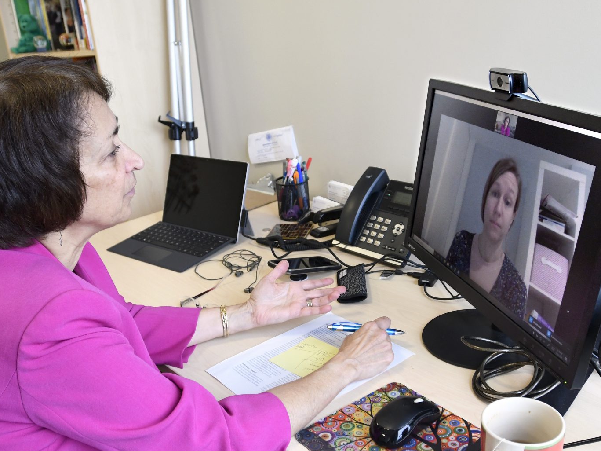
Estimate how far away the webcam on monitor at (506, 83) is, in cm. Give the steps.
Opposite edges: (489, 82), (527, 82)
Physical size across the view ~ 5.5 cm
Apparent size = 527 - 489 = 38 px
Focal length ~ 600 px
Distance = focal length * physical size / apparent size = 600 * 5.5 / 38 = 86.8 cm
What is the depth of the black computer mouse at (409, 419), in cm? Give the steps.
Opposite edges: (374, 440), (430, 400)
Physical size across the view ~ 9.8 cm
Apparent size = sqrt((430 - 374)**2 + (440 - 400)**2) = 69 px
Distance = focal length * physical size / apparent size = 600 * 9.8 / 69 = 85.2 cm
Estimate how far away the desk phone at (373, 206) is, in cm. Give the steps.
Opposite edges: (377, 167), (377, 257)
Physical size across the view ~ 23.0 cm
Apparent size = 257 - 167 = 90 px
Distance = focal length * physical size / apparent size = 600 * 23.0 / 90 = 153.3 cm
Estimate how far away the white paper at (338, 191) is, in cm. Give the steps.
Opposite edges: (327, 184), (351, 191)
Physical size across the view ~ 7.5 cm
Apparent size = sqrt((351 - 327)**2 + (191 - 184)**2) = 25 px
Distance = focal length * physical size / apparent size = 600 * 7.5 / 25 = 180.0 cm
